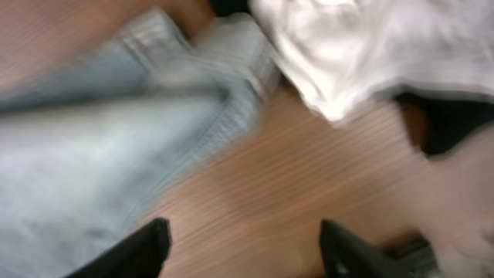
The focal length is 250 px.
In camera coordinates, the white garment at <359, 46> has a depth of 20.3 centimeters.
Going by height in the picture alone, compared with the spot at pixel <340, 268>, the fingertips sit higher.
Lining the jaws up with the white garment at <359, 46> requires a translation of 9.3 centimeters right and 5.5 centimeters up.
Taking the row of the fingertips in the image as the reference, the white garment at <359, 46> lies above it.
